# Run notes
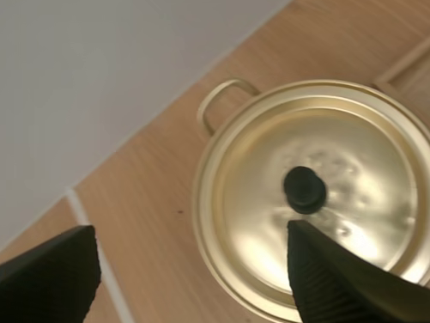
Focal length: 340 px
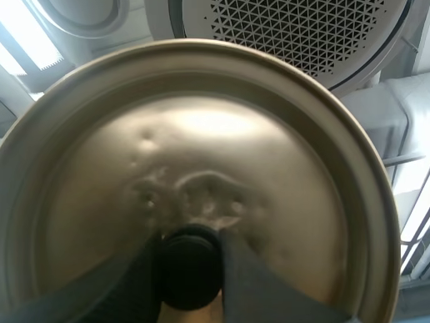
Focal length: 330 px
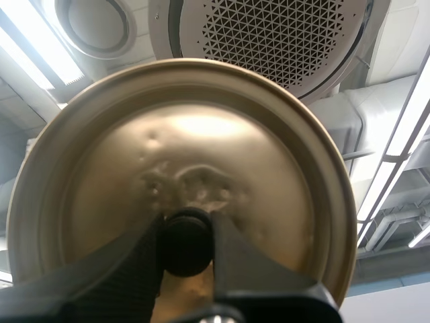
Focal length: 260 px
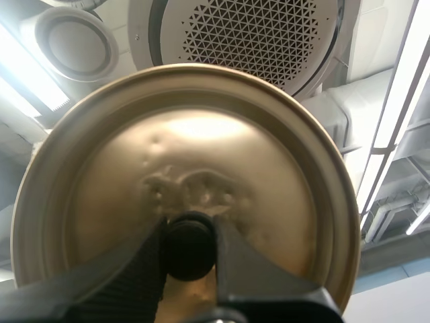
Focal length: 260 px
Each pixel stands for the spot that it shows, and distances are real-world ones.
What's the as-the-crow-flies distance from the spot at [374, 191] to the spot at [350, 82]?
about 103.5 cm

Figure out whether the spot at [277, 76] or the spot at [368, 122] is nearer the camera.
the spot at [277, 76]

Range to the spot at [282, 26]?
about 96.6 cm

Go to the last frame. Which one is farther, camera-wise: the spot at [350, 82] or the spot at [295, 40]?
the spot at [350, 82]

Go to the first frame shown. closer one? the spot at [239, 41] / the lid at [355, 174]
the lid at [355, 174]

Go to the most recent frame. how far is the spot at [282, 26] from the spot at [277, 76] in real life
about 21.6 cm

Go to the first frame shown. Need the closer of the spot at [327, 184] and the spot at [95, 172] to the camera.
the spot at [327, 184]

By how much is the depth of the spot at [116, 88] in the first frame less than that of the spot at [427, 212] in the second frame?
174.1 cm

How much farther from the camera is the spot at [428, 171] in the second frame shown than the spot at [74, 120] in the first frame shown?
144.1 cm

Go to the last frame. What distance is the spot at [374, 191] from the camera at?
about 223.0 cm

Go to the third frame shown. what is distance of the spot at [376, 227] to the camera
about 340.9 cm

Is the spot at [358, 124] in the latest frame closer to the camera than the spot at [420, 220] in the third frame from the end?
yes

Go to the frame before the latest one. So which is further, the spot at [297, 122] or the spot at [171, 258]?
the spot at [297, 122]

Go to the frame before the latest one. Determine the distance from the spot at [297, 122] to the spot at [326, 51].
about 107.0 cm

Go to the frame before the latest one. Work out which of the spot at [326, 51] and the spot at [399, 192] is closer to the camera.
the spot at [326, 51]

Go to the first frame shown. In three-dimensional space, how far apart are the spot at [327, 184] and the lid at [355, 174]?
about 1.9 cm

